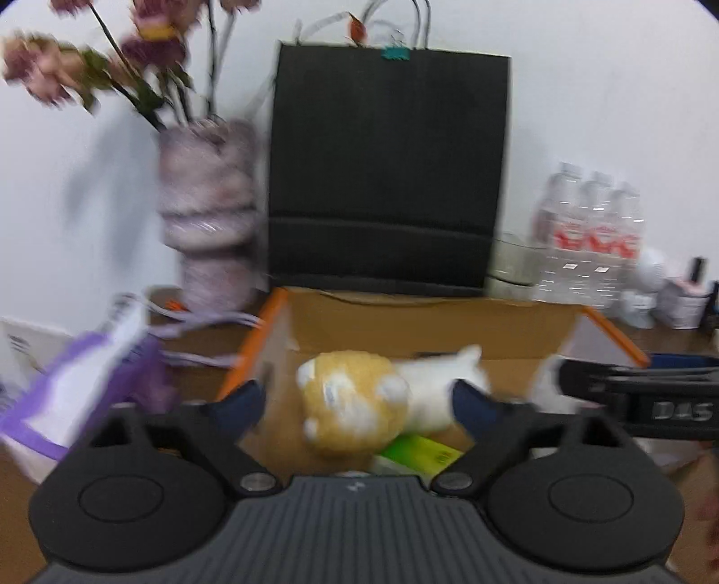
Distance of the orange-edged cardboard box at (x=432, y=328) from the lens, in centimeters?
32.2
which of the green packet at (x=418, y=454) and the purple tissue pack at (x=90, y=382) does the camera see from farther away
green packet
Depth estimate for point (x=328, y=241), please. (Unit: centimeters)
35.3
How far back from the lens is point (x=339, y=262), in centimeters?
36.2
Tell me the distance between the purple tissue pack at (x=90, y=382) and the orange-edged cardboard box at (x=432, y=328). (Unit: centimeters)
28.8
